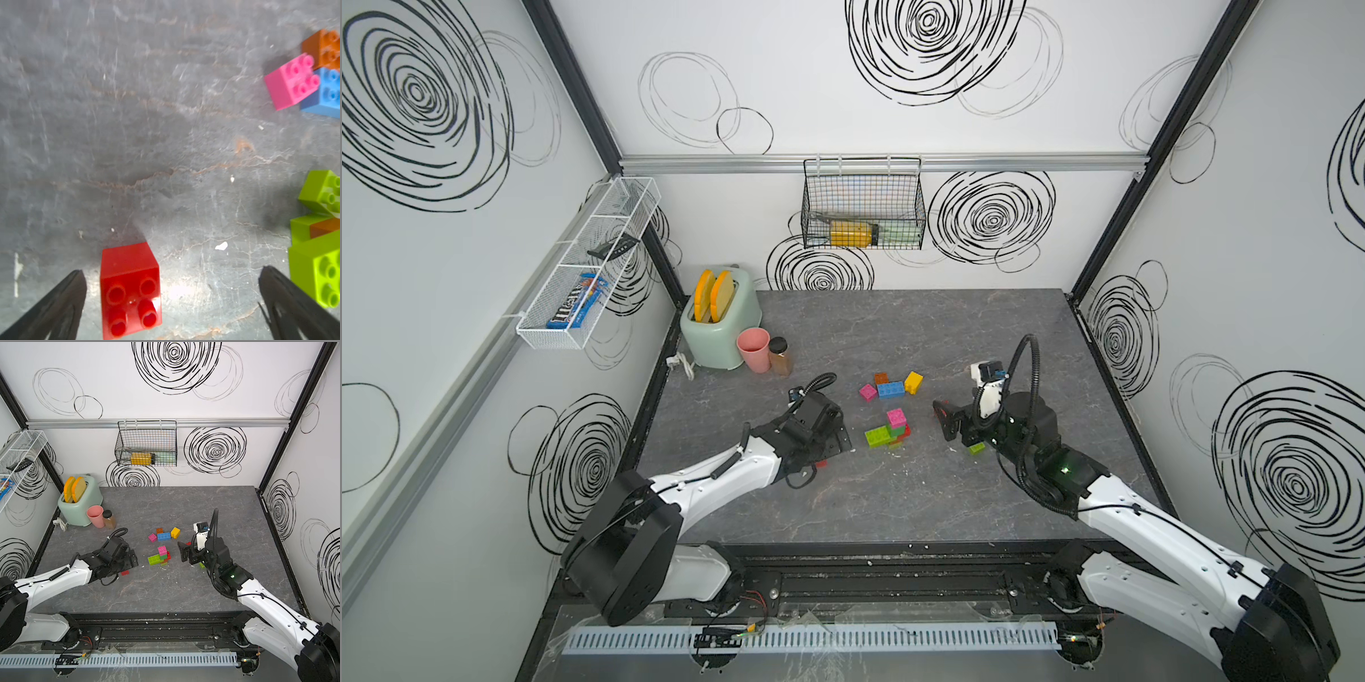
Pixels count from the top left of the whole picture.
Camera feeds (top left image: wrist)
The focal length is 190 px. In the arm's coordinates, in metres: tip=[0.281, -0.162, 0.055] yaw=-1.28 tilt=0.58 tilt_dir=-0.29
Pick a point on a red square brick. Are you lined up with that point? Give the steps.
Red square brick: pixel (131, 290)
Where the gripper would land: (158, 259)
Offset right in the image ≈ -0.016 m
Offset up in the image ≈ -0.010 m
Image right, in the arm's axes = (cos(yaw), sin(yaw)) = (cos(-1.28), sin(-1.28)) = (0.287, -0.958)
Image up, in the arm's axes = (-sin(yaw), cos(yaw)) = (0.958, 0.287)
Move = offset right · image right + offset up · image up = -0.016 · (0.287, -0.958) + (-0.010) · (0.958, 0.287) = (-0.014, 0.012) m
Target = tip + move = (0.281, -0.162) + (-0.014, 0.012) = (0.267, -0.150) m
Distance to move = √((-0.014)² + 0.012²) = 0.018 m
Lined up (within 0.02 m)? 0.018 < 0.02, so yes
